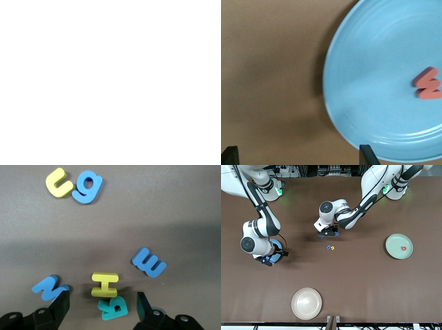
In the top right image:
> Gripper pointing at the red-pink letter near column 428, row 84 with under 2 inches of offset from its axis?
Nope.
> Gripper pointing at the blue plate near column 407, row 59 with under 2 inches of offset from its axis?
Nope.
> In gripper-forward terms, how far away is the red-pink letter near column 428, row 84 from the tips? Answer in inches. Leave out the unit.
1.8
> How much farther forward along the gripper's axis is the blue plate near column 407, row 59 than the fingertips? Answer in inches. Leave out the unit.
1.8
